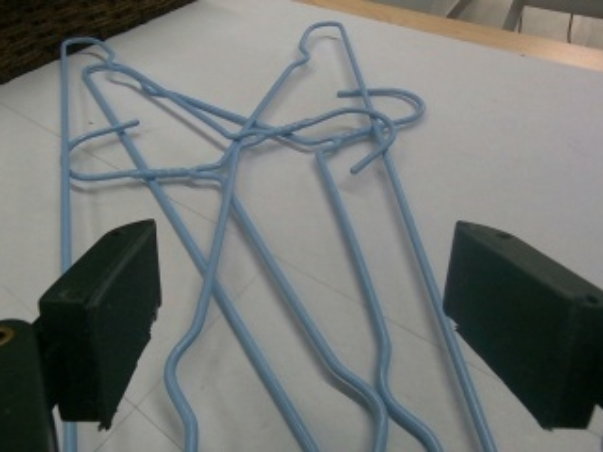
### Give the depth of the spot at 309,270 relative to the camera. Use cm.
20.1 cm

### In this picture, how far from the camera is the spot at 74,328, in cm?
6.3 cm

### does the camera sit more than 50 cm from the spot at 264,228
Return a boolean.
false

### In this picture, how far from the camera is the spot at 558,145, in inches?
10.9 in

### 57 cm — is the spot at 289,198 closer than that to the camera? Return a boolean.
true

